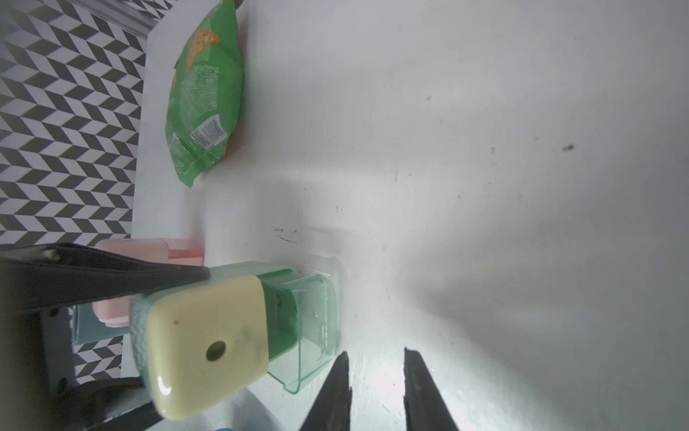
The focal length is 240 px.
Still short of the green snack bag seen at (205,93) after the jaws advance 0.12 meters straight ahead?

yes

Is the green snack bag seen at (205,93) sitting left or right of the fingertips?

left

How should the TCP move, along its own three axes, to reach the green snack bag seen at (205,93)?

0.137 meters to the left, 0.088 meters up, 0.167 meters forward

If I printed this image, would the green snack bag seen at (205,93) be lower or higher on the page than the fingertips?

higher

